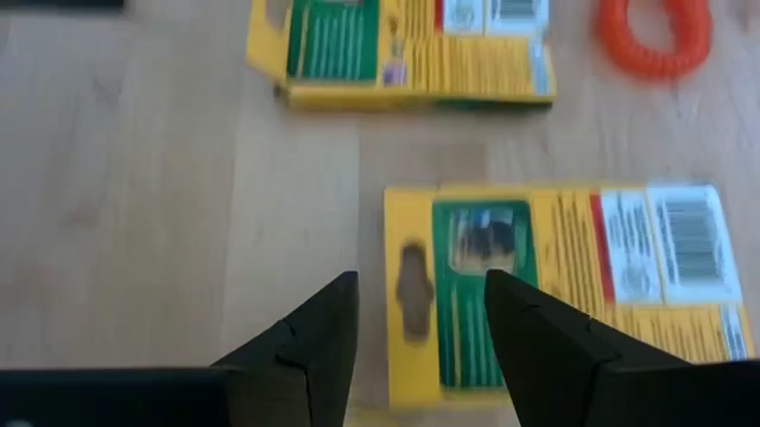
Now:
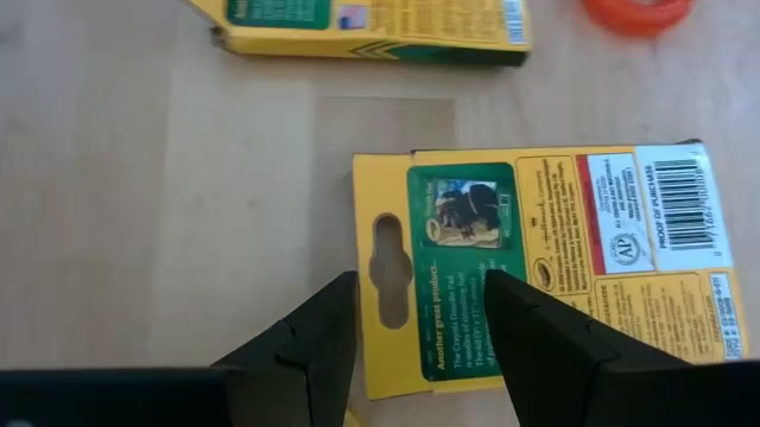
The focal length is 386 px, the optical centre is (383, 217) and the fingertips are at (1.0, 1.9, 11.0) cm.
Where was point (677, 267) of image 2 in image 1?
[686, 302]
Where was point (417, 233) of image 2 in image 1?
[440, 259]
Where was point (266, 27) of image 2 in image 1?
[320, 87]
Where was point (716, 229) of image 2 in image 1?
[726, 268]
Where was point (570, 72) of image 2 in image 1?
[593, 118]
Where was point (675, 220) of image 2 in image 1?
[684, 257]
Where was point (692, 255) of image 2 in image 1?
[702, 291]
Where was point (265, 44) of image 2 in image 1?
[318, 100]
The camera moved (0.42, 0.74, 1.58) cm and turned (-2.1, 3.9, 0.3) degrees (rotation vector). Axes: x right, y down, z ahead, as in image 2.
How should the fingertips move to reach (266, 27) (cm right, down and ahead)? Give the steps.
In image 1: (320, 87)
Lens distortion: small
Without the rotation = (320, 87) rotated by (2.1, -3.9, -0.3) degrees = (291, 70)
Disparity in y = 70 - 27 = 43 px
Pixels from centre = 70 - 217 = -147 px
Depth = (focal length * move down - pixels from centre * move ahead) / disparity = (386 * 0.74 - (-147) * 1.58) / 43 = (285.64 - (-232.26)) / 43 = 517.9 / 43 = 12.0 cm
Right of the camera = (x - centre x) * depth / focal length = (266 - 383) * 12.0 / 386 = -3.6 cm
Down from the camera = (y - centre y) * depth / focal length = (27 - 217) * 12.0 / 386 = -5.9 cm
From the fingertips = (right, down, depth) - fingertips = (-3.6, -5.9, 12.0) - (1.0, 1.9, 11.0) = (-4.6, -7.8, 1.0) cm
Between the fingers? no
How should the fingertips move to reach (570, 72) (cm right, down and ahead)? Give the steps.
In image 1: (593, 118)
Lens distortion: small
Without the rotation = (593, 118) rotated by (2.1, -3.9, -0.3) degrees = (561, 105)
Disparity in y = 105 - 72 = 33 px
Pixels from centre = 105 - 217 = -112 px
Depth = (focal length * move down - pixels from centre * move ahead) / disparity = (386 * 0.74 - (-112) * 1.58) / 33 = (285.64 - (-176.96)) / 33 = 462.6 / 33 = 14.0 cm
Right of the camera = (x - centre x) * depth / focal length = (570 - 383) * 14.0 / 386 = 6.8 cm
Down from the camera = (y - centre y) * depth / focal length = (72 - 217) * 14.0 / 386 = -5.3 cm
From the fingertips = (right, down, depth) - fingertips = (6.8, -5.3, 14.0) - (1.0, 1.9, 11.0) = (5.8, -7.2, 3.0) cm
Between the fingers? no
